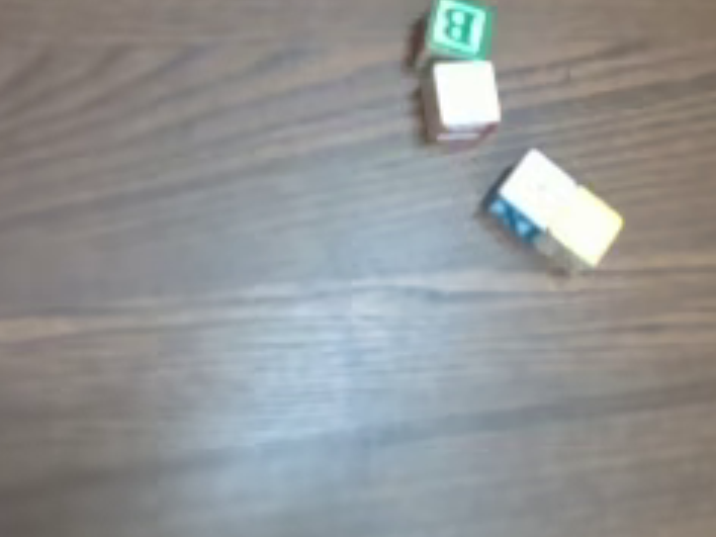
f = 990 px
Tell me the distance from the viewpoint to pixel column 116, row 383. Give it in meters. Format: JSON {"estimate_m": 0.466}
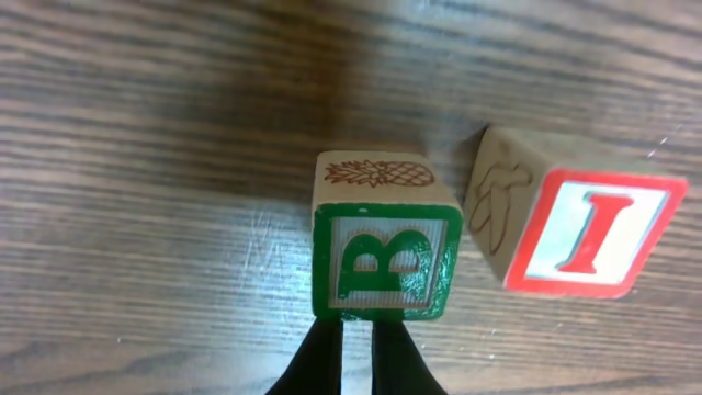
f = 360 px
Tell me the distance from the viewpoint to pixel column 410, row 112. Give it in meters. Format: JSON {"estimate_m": 0.090}
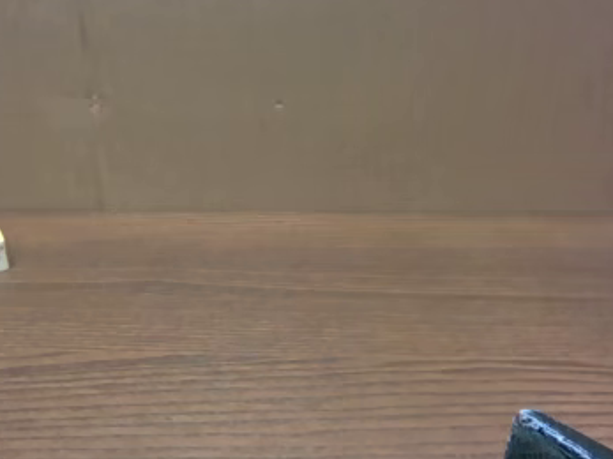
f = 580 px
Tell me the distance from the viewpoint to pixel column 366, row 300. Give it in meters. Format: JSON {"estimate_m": 0.477}
